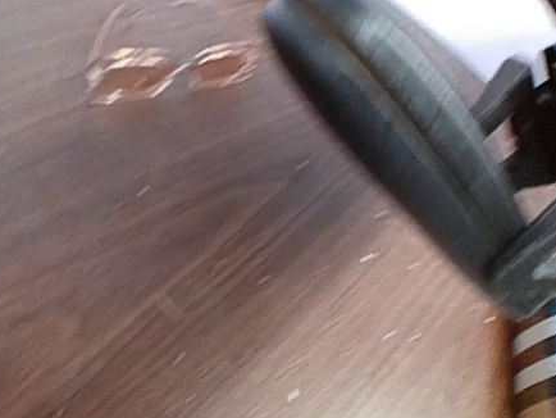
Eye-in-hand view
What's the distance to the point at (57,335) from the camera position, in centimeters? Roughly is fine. About 21 centimeters.
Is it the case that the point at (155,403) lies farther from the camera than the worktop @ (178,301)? No.
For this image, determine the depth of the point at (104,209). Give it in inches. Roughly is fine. About 10 inches.
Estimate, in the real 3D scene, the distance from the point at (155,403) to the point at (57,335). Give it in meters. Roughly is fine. About 0.07 meters.
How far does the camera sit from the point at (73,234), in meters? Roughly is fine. About 0.24 meters.
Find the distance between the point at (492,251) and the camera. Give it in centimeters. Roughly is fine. About 13 centimeters.
